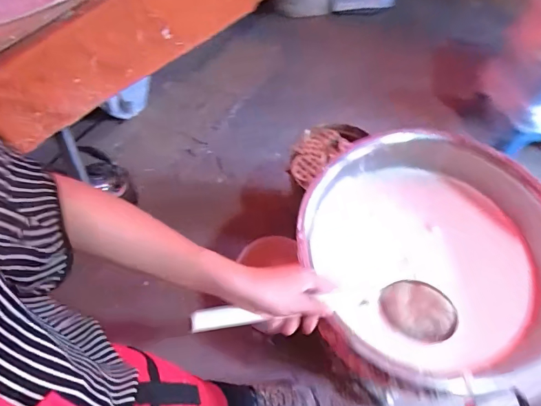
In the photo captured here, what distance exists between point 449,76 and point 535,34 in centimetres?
37.7

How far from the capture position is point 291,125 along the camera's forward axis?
5.916 feet

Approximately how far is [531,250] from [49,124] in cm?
117.4

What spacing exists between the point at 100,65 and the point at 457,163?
932 millimetres

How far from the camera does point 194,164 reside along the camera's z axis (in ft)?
5.670

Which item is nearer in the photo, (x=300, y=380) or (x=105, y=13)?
(x=105, y=13)

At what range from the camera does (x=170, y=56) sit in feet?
4.384

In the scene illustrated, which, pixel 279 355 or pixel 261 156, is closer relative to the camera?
pixel 279 355

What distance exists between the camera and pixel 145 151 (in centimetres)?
168.8

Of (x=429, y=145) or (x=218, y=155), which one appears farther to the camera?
(x=218, y=155)

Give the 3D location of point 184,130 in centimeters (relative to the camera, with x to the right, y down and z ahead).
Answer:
(-38.7, -32.8, 175.6)

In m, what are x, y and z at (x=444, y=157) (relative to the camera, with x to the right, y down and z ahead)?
(0.383, -0.099, 0.857)

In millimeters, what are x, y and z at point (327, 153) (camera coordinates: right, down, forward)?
(180, -154, 1217)

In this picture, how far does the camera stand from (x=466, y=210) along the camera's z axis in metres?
0.835

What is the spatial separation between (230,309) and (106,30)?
36.03 inches

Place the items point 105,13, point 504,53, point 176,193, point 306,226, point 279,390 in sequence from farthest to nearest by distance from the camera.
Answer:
point 504,53 > point 176,193 > point 279,390 > point 105,13 > point 306,226

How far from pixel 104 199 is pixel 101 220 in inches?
0.95

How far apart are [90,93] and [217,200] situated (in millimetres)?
735

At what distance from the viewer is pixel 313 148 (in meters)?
1.225

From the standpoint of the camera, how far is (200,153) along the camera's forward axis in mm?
1743

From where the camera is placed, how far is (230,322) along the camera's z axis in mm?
430

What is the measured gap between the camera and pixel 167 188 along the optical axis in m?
1.665

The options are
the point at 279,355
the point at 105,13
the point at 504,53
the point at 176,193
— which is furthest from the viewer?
the point at 504,53
